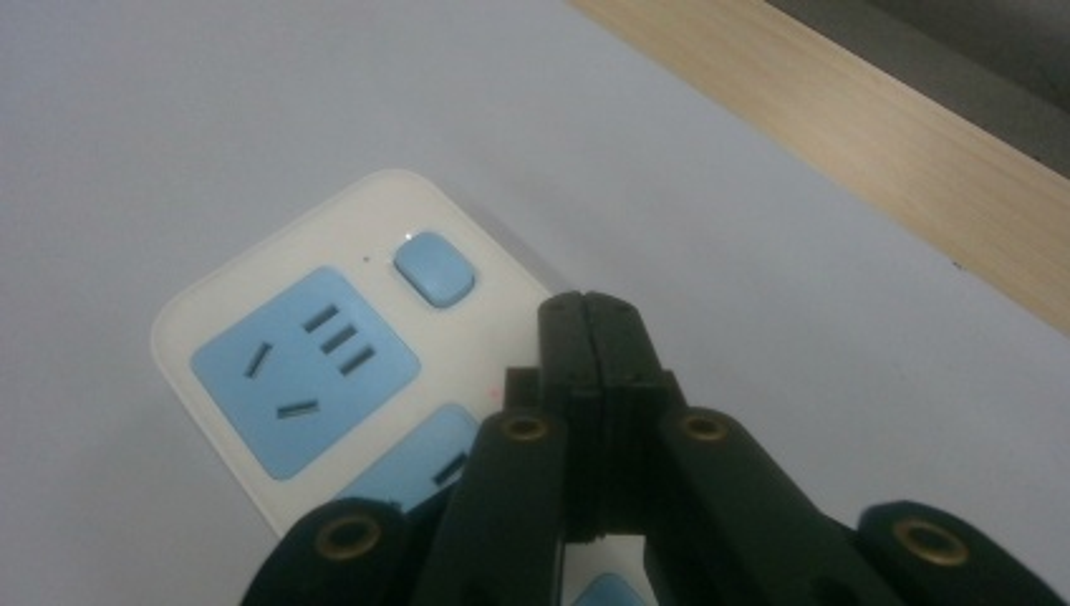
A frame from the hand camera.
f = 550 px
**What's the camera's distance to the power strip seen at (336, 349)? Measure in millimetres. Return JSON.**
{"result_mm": 113}

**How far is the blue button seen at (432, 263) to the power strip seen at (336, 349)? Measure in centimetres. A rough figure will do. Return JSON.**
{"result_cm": 3}

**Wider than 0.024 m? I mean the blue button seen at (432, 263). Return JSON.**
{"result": false}

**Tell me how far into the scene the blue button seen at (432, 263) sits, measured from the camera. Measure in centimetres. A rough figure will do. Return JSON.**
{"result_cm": 12}

